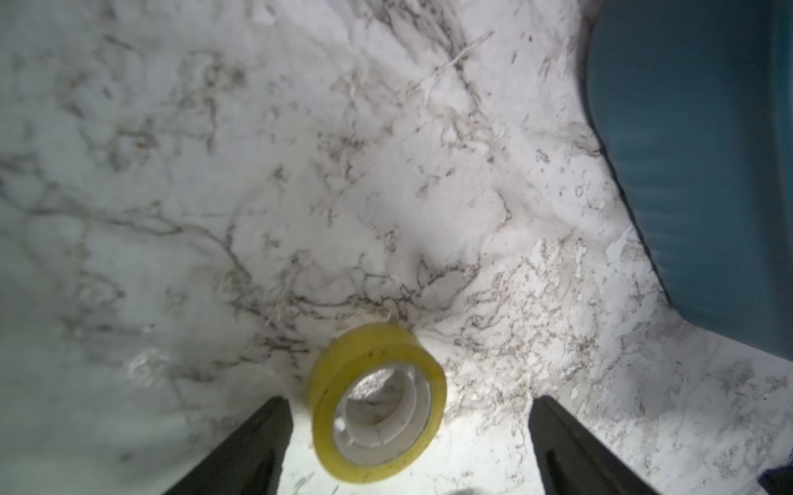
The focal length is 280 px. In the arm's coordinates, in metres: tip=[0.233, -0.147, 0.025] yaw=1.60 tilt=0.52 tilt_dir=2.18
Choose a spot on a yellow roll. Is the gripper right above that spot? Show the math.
Yellow roll: pixel (362, 454)
Where the gripper would land: (386, 379)
Offset right in the picture ≈ -0.015 m
Offset up in the picture ≈ -0.014 m
Picture right, in the arm's axes = (cos(yaw), sin(yaw)) = (cos(1.60), sin(1.60)) = (-0.029, 1.000)
Picture up, in the arm's axes = (-sin(yaw), cos(yaw)) = (-1.000, -0.029)
Move = offset right × picture right + offset up × picture up = -0.015 × (-0.029, 1.000) + (-0.014) × (-1.000, -0.029) = (0.014, -0.015) m
New position = tip + move = (0.233, -0.147) + (0.014, -0.015) = (0.247, -0.162) m
Distance to move = √(0.014² + (-0.015)²) = 0.021 m
Lined up (within 0.02 m)? 0.021 ≥ 0.02, so no
